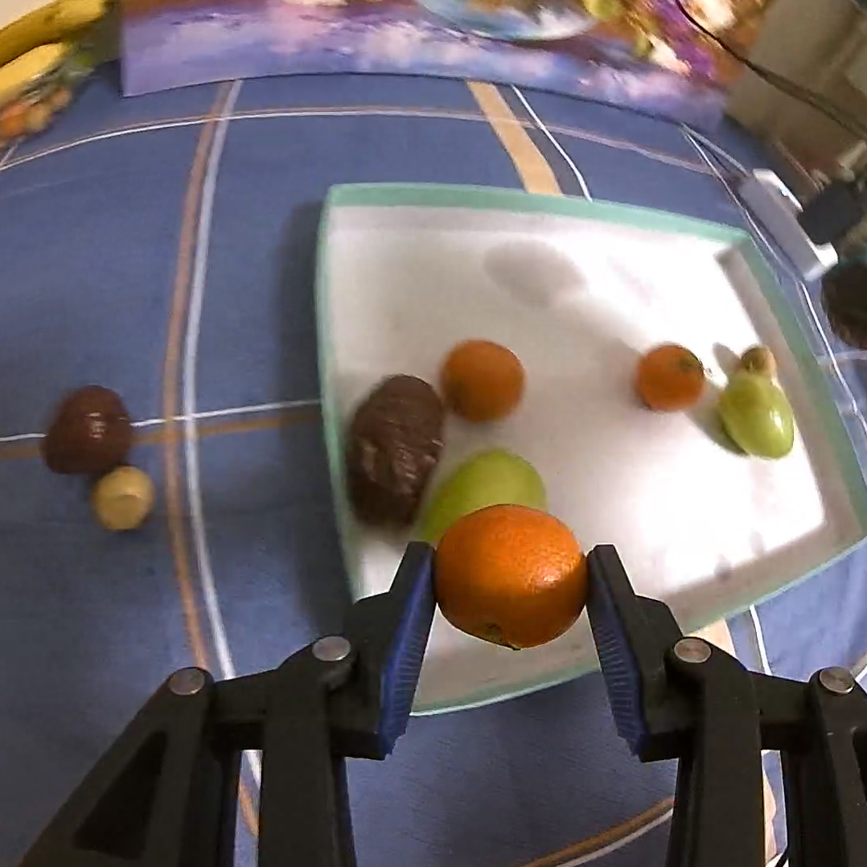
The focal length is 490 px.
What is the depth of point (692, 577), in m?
0.217
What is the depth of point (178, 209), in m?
0.210
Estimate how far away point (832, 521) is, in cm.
26.4
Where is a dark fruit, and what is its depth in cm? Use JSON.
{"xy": [89, 429], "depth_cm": 13.4}
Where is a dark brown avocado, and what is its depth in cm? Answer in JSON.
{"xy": [393, 459], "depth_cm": 17.0}
